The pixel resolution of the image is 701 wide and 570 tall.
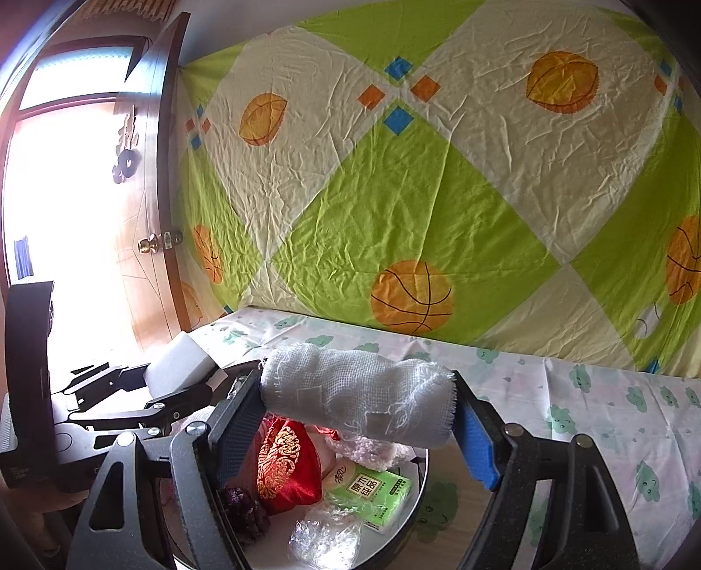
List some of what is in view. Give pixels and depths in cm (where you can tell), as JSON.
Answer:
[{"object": "tray", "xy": [423, 478]}, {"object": "red embroidered pouch", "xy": [285, 465], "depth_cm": 16.8}, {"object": "green tissue pack", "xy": [373, 496], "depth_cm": 17.0}]

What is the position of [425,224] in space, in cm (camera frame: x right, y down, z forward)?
(10.8, -11.7, 38.4)

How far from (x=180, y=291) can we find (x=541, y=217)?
0.95 meters

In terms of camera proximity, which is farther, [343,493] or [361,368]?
[343,493]

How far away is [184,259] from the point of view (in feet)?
2.52

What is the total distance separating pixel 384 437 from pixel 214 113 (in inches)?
30.02

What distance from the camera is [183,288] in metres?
0.78

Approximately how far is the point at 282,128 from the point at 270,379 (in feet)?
1.66

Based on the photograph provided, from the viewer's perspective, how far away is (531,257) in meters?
0.33

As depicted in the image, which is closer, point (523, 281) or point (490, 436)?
point (490, 436)

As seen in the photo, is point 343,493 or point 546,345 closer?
point 343,493

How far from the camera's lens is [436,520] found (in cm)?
16.7

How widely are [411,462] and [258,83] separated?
27.90 inches

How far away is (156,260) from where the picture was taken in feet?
2.35

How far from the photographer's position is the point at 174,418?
0.13 m

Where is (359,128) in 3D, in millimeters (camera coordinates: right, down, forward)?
(10, -282, 372)

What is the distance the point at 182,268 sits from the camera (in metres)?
0.77

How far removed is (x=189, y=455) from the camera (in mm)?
56
